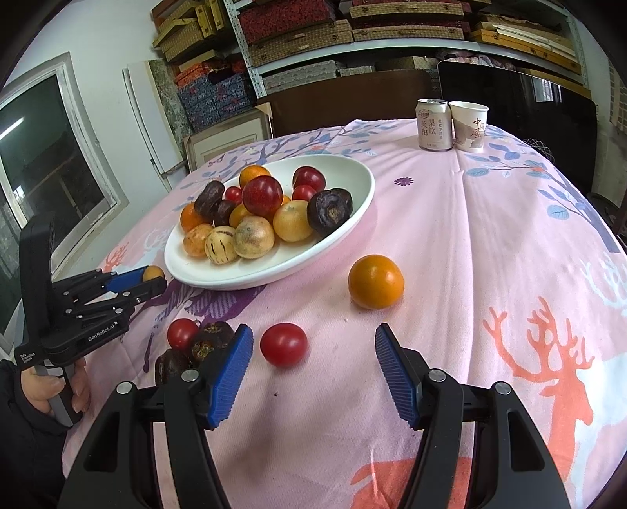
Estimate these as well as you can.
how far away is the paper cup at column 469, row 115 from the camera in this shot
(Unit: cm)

27 cm.

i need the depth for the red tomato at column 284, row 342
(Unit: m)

Somewhere near 0.14 m.

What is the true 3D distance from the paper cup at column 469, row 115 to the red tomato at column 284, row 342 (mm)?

Roughly 411 mm in a straight line.

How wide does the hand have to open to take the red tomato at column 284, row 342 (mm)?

Somewhere near 30 mm.

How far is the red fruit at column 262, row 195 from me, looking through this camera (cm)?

I'd say 20 cm.

